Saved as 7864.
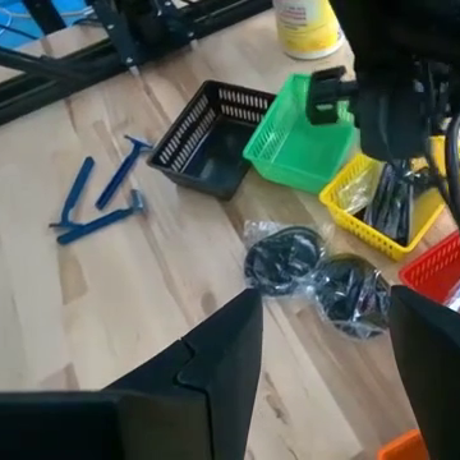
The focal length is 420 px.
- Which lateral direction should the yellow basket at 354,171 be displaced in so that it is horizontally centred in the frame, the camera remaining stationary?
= left
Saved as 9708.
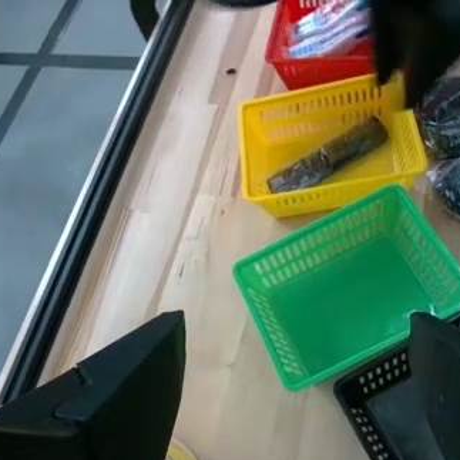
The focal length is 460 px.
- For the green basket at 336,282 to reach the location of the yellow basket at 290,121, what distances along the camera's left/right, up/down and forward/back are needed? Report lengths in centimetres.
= 3.7 to the left, 15.7 up and 5.1 forward
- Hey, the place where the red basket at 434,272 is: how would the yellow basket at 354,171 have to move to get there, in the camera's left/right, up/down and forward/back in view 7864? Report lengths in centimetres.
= 8.0 to the right, 11.2 down and 3.3 back
